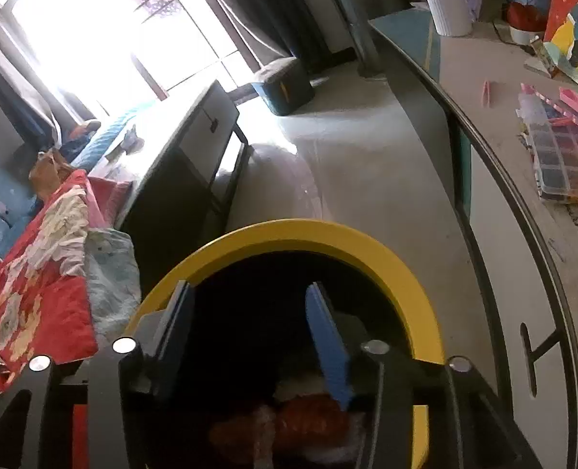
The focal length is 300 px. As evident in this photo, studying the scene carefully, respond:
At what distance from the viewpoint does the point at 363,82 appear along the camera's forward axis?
143.8 centimetres

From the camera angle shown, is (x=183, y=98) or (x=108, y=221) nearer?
(x=108, y=221)

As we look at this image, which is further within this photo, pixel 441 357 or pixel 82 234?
pixel 82 234

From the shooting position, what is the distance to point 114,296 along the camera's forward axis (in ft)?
1.02

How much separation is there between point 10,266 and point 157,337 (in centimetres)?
66.2

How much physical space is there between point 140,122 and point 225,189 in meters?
0.64

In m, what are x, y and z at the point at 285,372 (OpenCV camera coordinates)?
(0.000, 0.159, 0.316)

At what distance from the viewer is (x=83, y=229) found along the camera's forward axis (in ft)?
1.18

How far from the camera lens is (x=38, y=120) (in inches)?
68.53

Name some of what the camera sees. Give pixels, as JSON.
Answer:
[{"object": "desk", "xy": [507, 170]}]

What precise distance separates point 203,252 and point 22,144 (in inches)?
131.39

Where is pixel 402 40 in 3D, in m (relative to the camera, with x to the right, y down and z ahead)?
(0.315, -0.489, 0.604)

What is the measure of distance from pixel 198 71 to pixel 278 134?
3.740 ft

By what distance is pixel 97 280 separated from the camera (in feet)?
0.98

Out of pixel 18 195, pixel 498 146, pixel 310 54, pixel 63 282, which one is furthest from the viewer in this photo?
pixel 18 195

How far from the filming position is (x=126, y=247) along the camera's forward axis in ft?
1.37

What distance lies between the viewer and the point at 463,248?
66.9 cm

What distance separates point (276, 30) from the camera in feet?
4.68
